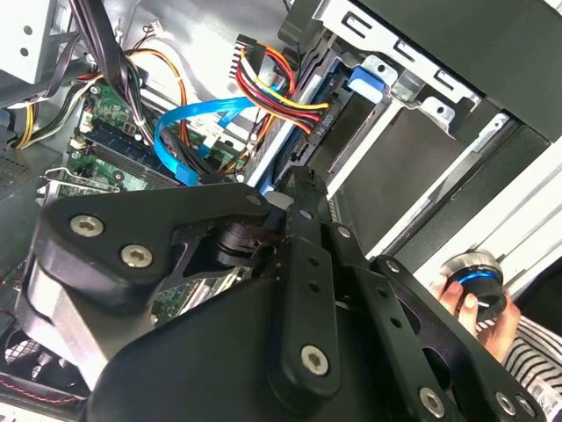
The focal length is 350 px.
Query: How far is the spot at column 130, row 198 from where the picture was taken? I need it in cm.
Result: 8.4 cm.
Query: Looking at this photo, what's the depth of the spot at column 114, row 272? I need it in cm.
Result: 6.5 cm.
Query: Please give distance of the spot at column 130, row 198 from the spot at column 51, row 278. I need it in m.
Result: 0.025 m.
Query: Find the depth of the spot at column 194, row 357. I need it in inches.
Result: 2.4 in.
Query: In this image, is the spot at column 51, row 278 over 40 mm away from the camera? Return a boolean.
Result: True
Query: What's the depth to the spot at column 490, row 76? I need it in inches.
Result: 5.6 in.
